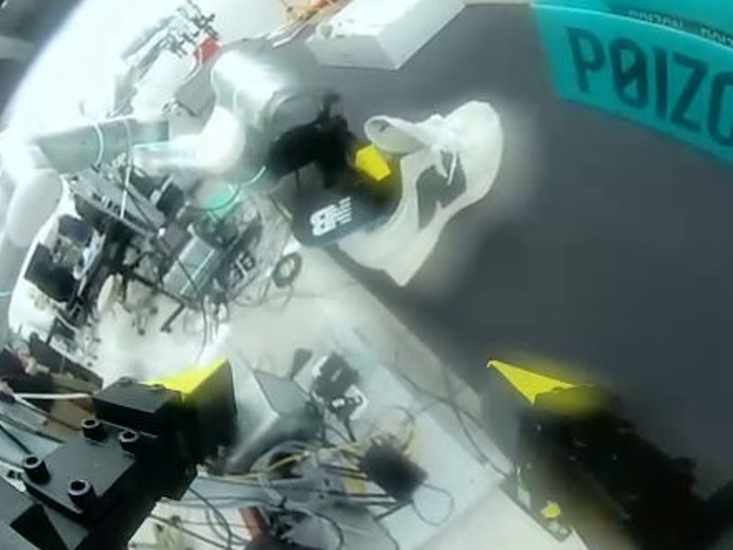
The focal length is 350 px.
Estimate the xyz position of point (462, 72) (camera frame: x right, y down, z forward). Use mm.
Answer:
(182, -374, 559)

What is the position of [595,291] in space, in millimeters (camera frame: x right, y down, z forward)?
(233, 23, 304)

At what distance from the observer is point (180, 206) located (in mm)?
2266

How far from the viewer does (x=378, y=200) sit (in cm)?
37.9

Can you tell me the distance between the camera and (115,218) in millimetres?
1921

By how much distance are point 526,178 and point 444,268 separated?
6.18 inches

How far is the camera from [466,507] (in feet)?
2.665

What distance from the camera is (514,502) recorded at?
81.3 cm

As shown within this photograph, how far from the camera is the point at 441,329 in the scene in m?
0.389

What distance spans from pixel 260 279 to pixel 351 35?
58.30 inches

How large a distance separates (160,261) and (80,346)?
11.302 ft

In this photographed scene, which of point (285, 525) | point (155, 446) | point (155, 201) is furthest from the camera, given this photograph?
point (155, 201)

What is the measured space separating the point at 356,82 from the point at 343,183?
1.572ft

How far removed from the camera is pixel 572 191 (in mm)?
359

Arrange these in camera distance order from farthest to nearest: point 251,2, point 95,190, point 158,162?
point 251,2 > point 95,190 > point 158,162

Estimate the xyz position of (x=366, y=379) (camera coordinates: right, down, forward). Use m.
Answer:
(0.000, 0.354, 1.152)

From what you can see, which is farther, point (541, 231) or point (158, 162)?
point (158, 162)

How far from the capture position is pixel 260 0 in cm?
354.4

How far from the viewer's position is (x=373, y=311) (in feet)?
4.593

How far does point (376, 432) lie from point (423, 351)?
0.324 meters

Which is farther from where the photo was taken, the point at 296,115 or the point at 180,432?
the point at 296,115

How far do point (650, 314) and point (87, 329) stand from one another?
5589 millimetres

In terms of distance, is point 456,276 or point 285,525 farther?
point 285,525
